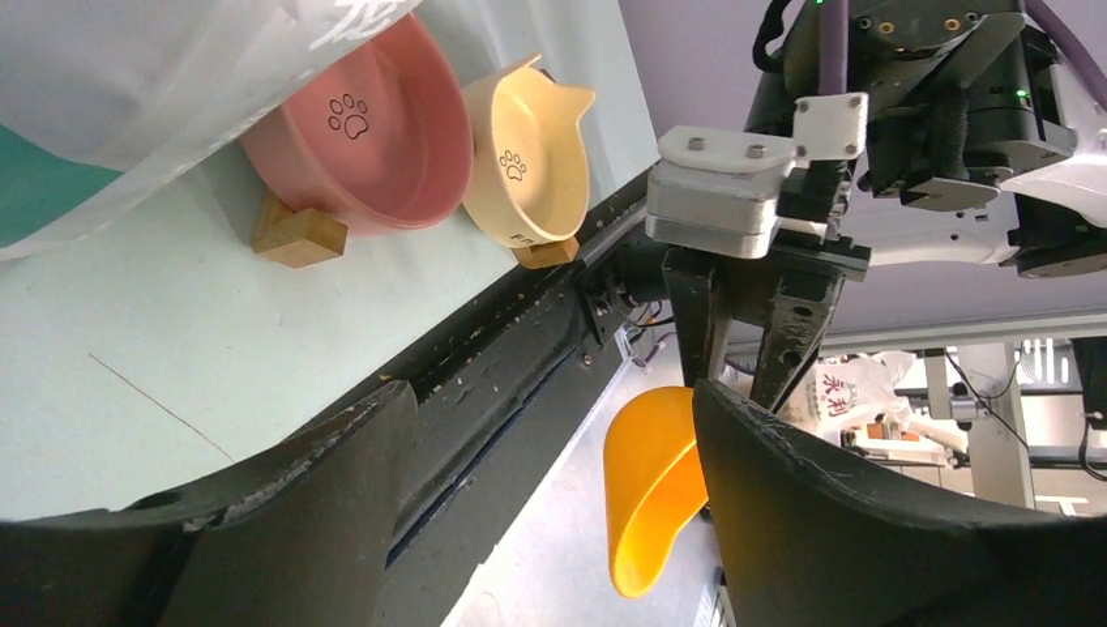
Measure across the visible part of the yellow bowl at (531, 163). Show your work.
Actual span: about 13.1 cm
Edge pixels: (527, 246), (529, 59)
Span in pixels = sqrt((529 - 527)^2 + (246 - 59)^2) = 187 px
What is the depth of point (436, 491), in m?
0.34
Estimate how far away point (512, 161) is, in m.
0.42
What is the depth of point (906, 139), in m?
0.26
